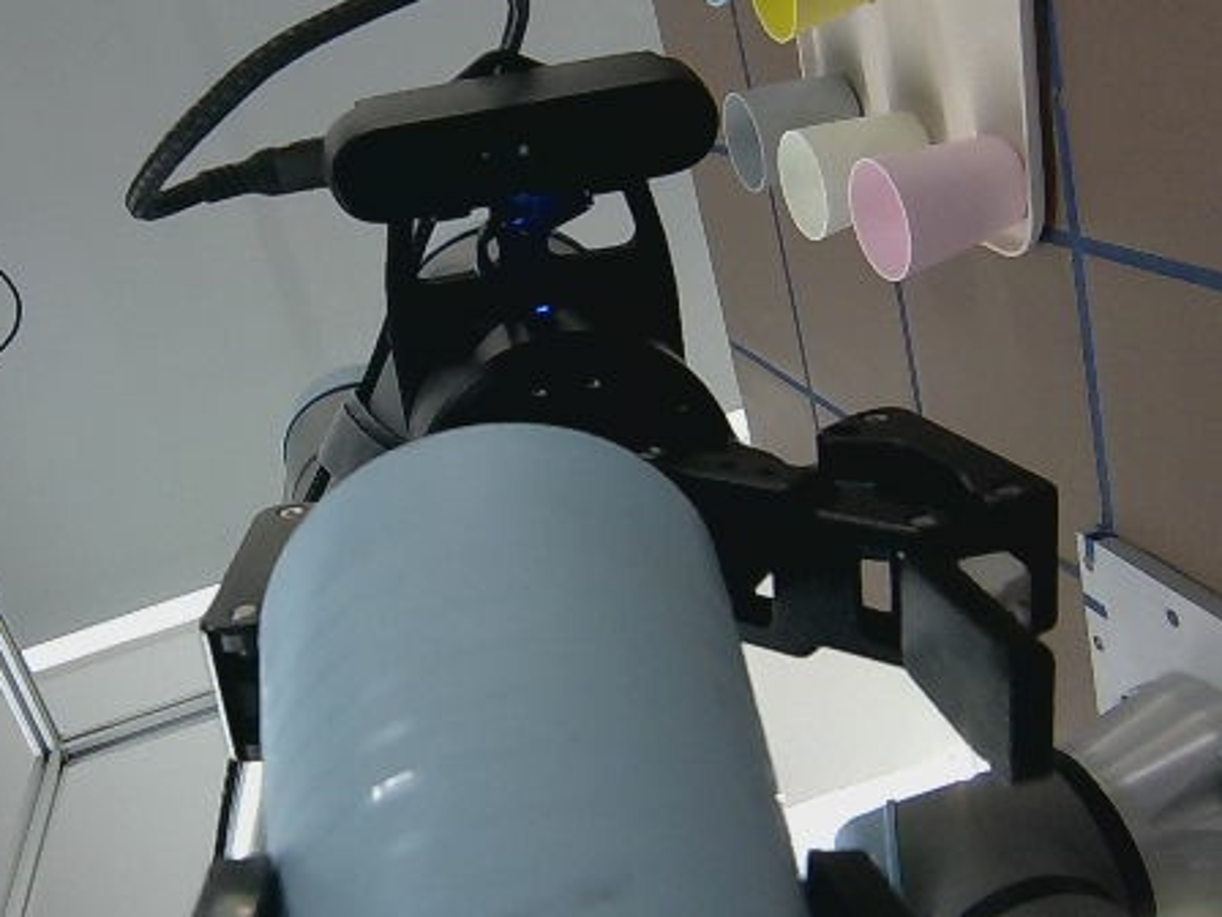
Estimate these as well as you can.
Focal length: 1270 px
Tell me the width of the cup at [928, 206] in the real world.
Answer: Maybe 6.5cm.
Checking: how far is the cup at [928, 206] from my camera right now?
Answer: It's roughly 73.7cm from the lens.
